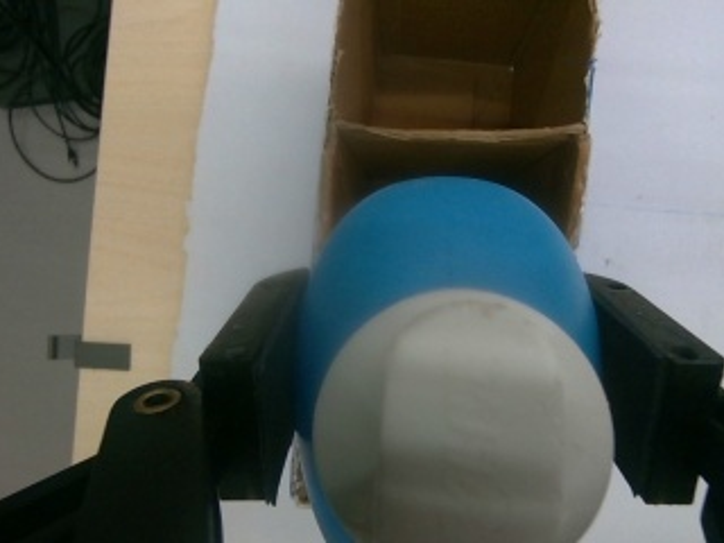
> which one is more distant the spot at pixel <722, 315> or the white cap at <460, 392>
The spot at pixel <722, 315>.
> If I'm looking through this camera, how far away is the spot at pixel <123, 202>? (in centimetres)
37.5 centimetres.
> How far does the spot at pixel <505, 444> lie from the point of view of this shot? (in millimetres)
56 millimetres.
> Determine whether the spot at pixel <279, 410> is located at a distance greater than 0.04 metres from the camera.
Yes.
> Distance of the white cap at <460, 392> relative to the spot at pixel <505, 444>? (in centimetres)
0.8 centimetres.
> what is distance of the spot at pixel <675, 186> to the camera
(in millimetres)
339 millimetres.
